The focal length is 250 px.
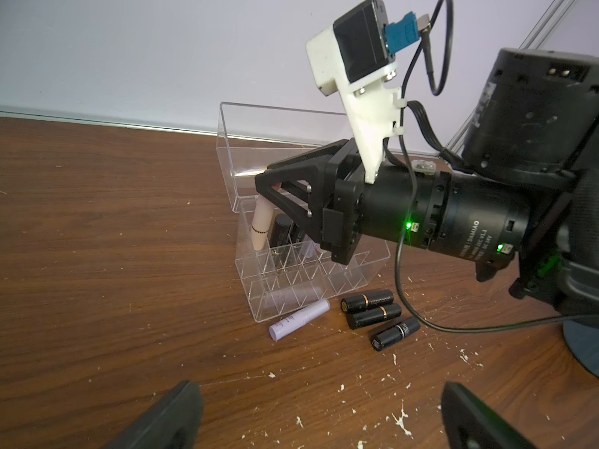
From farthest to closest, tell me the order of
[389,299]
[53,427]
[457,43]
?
1. [457,43]
2. [389,299]
3. [53,427]

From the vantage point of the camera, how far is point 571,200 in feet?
0.42

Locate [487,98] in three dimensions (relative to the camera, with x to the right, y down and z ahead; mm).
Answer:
(103, -64, 135)

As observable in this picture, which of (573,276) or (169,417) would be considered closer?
(169,417)

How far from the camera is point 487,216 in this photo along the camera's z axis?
0.492 feet

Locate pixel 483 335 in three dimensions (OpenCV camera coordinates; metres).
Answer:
(0.296, 0.166, 0.374)

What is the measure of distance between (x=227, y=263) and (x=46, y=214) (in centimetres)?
21.1

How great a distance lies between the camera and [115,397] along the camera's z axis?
0.736ft

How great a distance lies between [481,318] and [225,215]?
447 mm

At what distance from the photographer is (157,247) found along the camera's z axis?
32.9 centimetres

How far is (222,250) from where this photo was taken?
350 mm

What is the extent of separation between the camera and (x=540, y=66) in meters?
0.11

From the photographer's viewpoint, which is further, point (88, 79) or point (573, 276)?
point (88, 79)

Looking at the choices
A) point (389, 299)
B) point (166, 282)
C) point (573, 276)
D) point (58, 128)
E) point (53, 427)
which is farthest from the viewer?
point (58, 128)

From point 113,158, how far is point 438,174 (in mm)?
447

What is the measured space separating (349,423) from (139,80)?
0.57 meters

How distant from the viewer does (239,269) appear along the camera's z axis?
328mm

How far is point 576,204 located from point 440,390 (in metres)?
0.28

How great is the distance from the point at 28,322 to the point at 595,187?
1.421 feet

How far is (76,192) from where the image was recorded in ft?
1.16

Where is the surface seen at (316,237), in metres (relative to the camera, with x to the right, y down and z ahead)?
(0.014, 0.011, 0.206)

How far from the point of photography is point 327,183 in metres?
0.18
